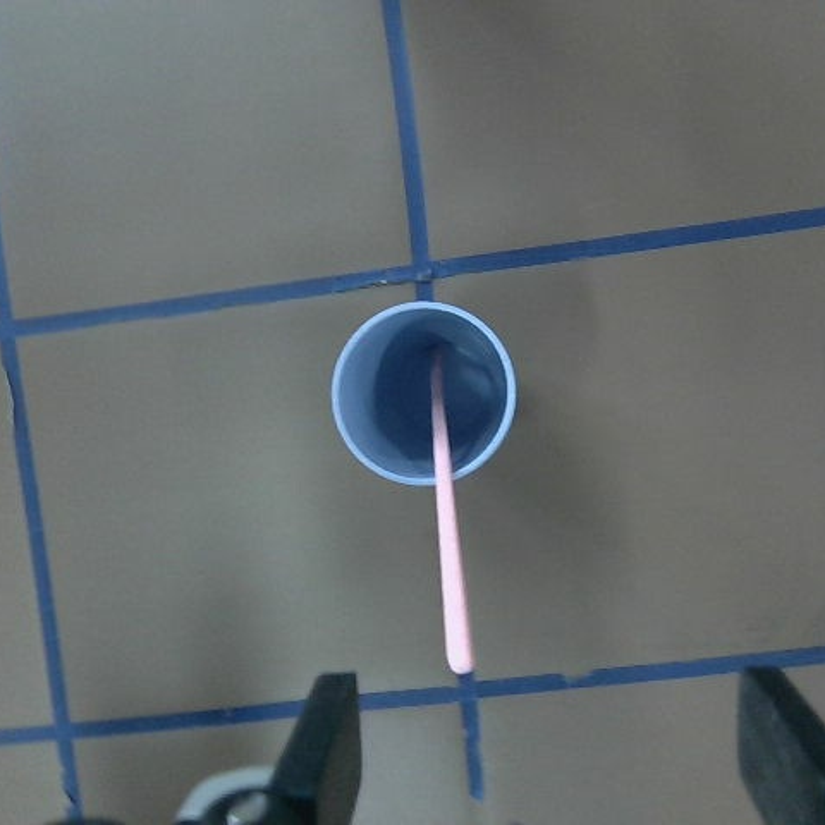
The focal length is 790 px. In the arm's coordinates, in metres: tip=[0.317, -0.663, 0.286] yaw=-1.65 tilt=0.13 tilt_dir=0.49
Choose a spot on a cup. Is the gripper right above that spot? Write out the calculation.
Cup: pixel (425, 392)
Going straight down, the gripper lands at: (545, 524)
Gap right in the picture ≈ -0.066 m
Gap up in the picture ≈ 0.074 m
Picture right, in the arm's axes = (cos(yaw), sin(yaw)) = (cos(-1.65), sin(-1.65)) = (-0.079, -0.997)
Picture up, in the arm's axes = (-sin(yaw), cos(yaw)) = (0.997, -0.079)
Move = gap right × picture right + gap up × picture up = -0.066 × (-0.079, -0.997) + 0.074 × (0.997, -0.079) = (0.079, 0.060) m
Target = tip + move = (0.317, -0.663) + (0.079, 0.060) = (0.396, -0.603) m
Length of the move = √(0.079² + 0.060²) = 0.099 m
Lined up (within 0.02 m)? 0.099 ≥ 0.02, so no
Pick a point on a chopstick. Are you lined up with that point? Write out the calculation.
Chopstick: pixel (449, 552)
Going straight down, the gripper lands at: (545, 524)
Gap right in the picture ≈ -0.041 m
Gap up in the picture ≈ 0.002 m
Picture right, in the arm's axes = (cos(yaw), sin(yaw)) = (cos(-1.65), sin(-1.65)) = (-0.079, -0.997)
Picture up, in the arm's axes = (-sin(yaw), cos(yaw)) = (0.997, -0.079)
Move = gap right × picture right + gap up × picture up = -0.041 × (-0.079, -0.997) + 0.002 × (0.997, -0.079) = (0.005, 0.041) m
Target = tip + move = (0.317, -0.663) + (0.005, 0.041) = (0.322, -0.622) m
Length of the move = √(0.005² + 0.041²) = 0.041 m
Lined up (within 0.02 m)? 0.041 ≥ 0.02, so no
